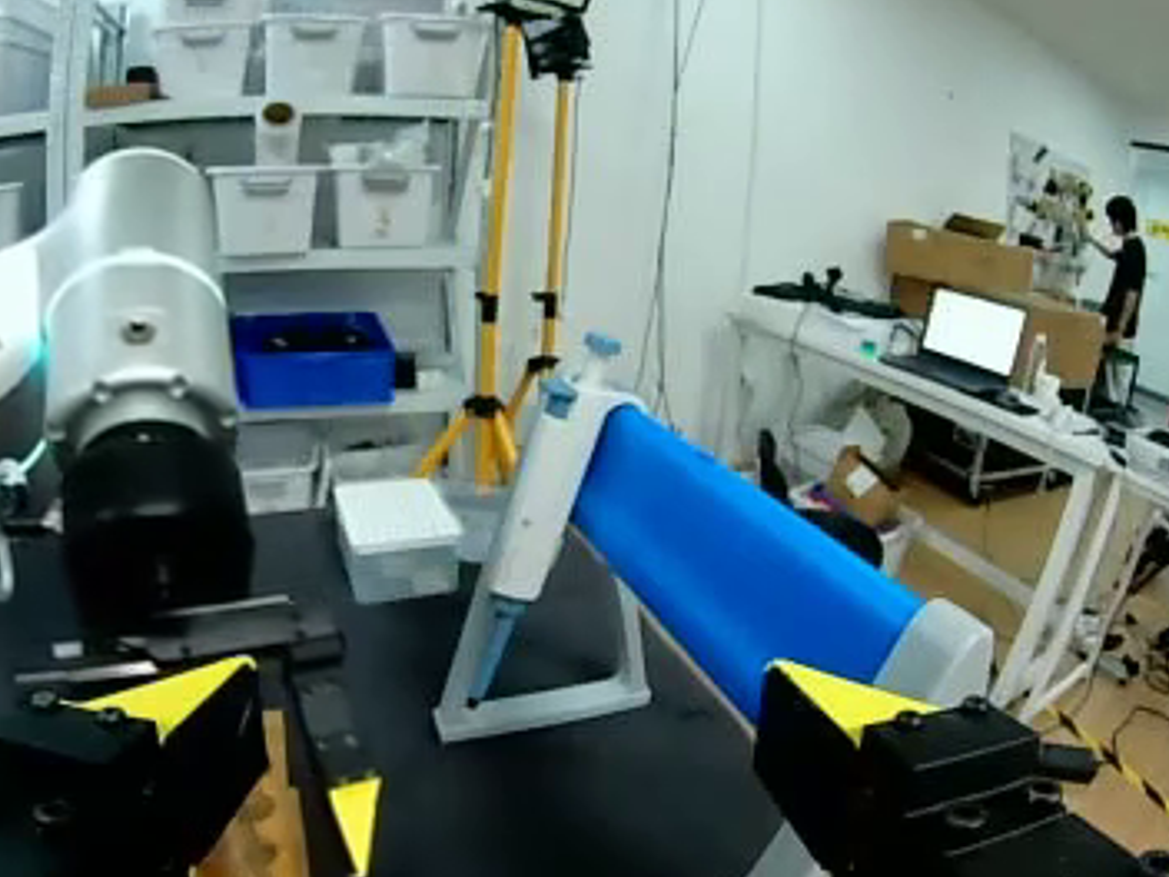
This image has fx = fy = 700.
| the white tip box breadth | 12 cm. |
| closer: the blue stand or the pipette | The blue stand. |
